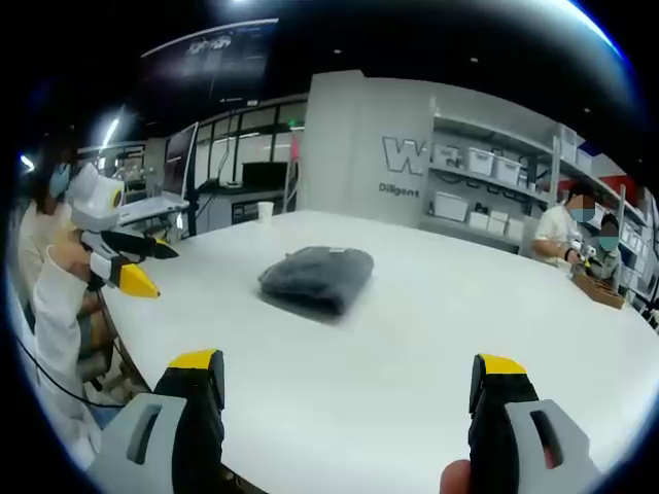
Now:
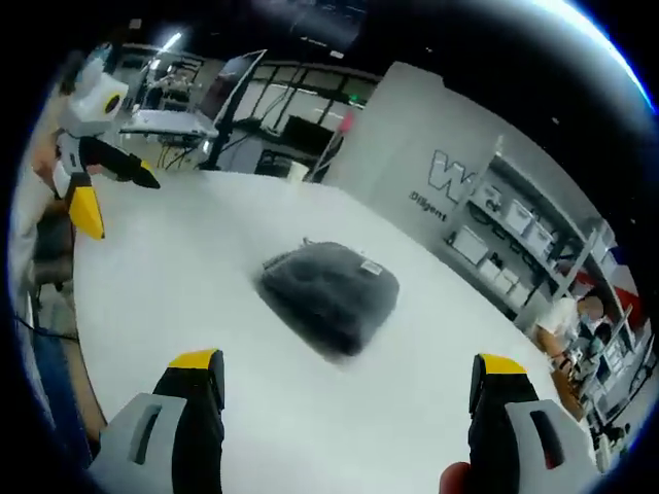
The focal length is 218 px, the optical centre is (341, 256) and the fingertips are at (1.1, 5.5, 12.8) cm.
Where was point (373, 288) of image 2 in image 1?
[346, 263]
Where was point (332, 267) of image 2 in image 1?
[307, 260]
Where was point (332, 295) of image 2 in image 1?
[311, 277]
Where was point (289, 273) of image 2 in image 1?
[276, 275]
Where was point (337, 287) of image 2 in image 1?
[315, 272]
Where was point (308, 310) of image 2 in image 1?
[296, 294]
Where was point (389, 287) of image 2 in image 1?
[360, 259]
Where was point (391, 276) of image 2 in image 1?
[359, 251]
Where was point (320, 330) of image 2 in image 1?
[314, 305]
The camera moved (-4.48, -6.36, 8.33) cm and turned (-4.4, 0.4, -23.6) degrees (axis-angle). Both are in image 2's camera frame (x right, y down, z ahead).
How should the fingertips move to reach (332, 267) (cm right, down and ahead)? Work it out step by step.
In image 1: (307, 260)
Lens distortion: small
Without the rotation = (307, 260) rotated by (4.4, -0.4, 23.6) degrees = (310, 229)
Parallax in y = 229 − 267 = -38 px
Pixels from centre = 229 − 256 = -27 px
Depth = (focal length × move down − pixels from centre × move ahead) / parallax = (218 × (-6.36) − (-27) × 8.33) / (-38) = (-1386.48 − (-224.91)) / (-38) = -1161.57 / (-38) = 30.6 cm
Right of the camera = (x − centre x) × depth / focal length = (332 − 341) × 30.6 / 218 = -1.3 cm
Down from the camera = (y − centre y) × depth / focal length = (267 − 256) × 30.6 / 218 = 1.5 cm
Offset = (right, down, depth) − fingertips = (-1.3, 1.5, 30.6) − (1.1, 5.5, 12.8) = (-2.4, -4.0, 17.8) cm
Is that point where the fingertips would close? no
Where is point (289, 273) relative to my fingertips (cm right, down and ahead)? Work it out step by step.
In image 1: (276, 275)
Lens distortion: small
Without the rotation = (276, 275) rotated by (4.4, -0.4, 23.6) degrees = (276, 231)
Parallax in y = 231 − 273 = -42 px
Pixels from centre = 231 − 256 = -25 px
Depth = (focal length × move down − pixels from centre × move ahead) / parallax = (218 × (-6.36) − (-25) × 8.33) / (-42) = (-1386.48 − (-208.25)) / (-42) = -1178.23 / (-42) = 28.1 cm
Right of the camera ≈ -6.9 cm
Down from the camera ≈ 2.2 cm
Offset = (right, down, depth) − fingertips = (-6.9, 2.2, 28.1) − (1.1, 5.5, 12.8) = (-8.0, -3.3, 15.3) cm
Is that point where the fingertips would close? no
